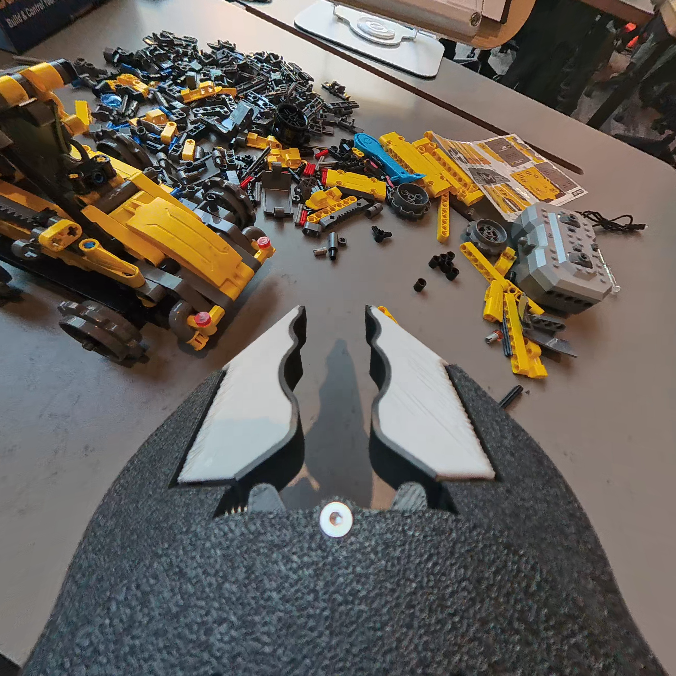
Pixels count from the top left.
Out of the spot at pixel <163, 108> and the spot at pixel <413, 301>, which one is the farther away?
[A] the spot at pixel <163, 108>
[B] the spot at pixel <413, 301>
A
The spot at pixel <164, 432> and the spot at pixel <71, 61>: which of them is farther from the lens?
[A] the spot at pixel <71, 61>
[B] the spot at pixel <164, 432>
A
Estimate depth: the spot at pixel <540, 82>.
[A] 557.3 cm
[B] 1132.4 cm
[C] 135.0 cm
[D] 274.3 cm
C
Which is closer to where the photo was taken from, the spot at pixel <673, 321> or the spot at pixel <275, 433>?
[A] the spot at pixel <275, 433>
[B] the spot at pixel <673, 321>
A
